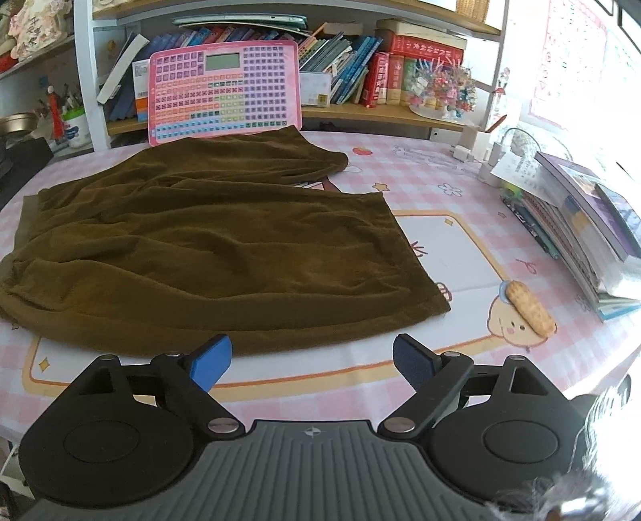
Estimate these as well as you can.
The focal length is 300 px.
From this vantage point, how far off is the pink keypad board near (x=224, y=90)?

50.0 cm

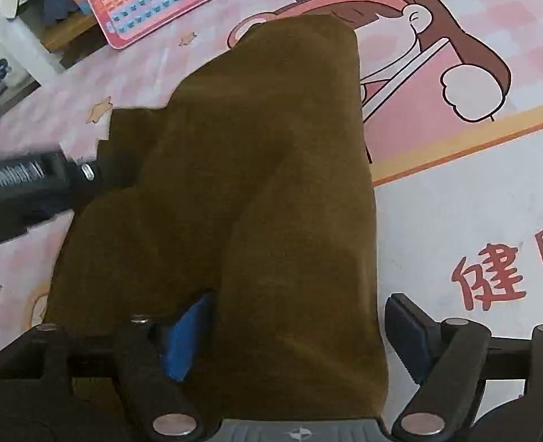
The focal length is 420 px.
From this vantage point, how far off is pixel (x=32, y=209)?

16.1 cm

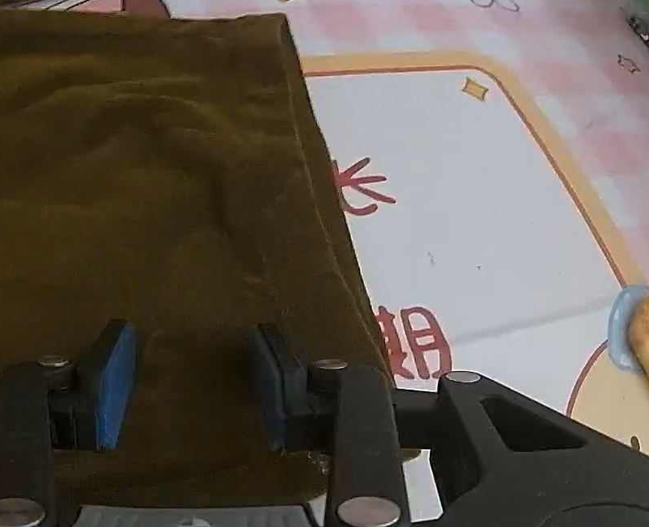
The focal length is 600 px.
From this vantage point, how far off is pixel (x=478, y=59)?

27.9 cm

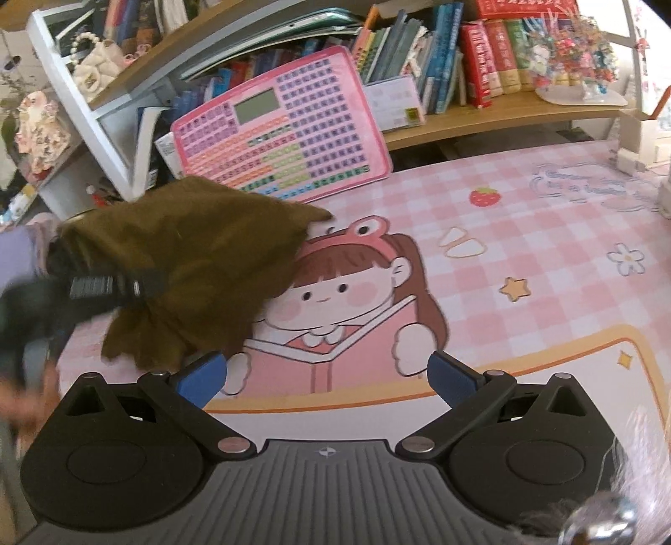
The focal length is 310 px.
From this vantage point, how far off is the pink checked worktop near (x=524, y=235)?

25.1 cm

